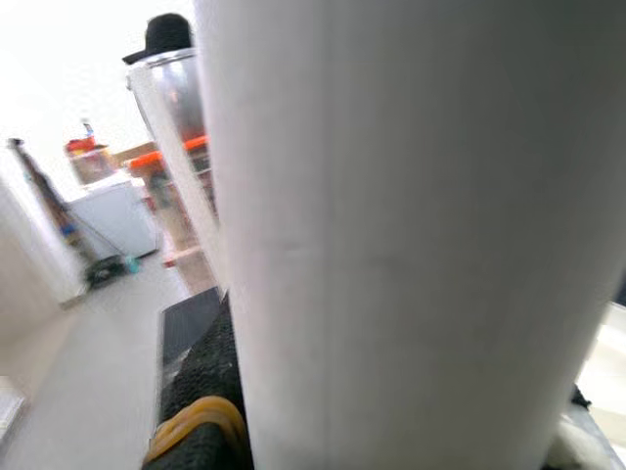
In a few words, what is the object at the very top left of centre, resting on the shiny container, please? A black hat or cap-like object
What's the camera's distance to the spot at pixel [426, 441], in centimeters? 6.1 centimeters.
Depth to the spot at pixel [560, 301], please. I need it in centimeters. 4.9 centimeters.
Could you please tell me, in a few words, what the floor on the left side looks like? A smooth, light grey floor
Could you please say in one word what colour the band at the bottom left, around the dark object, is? Yellow
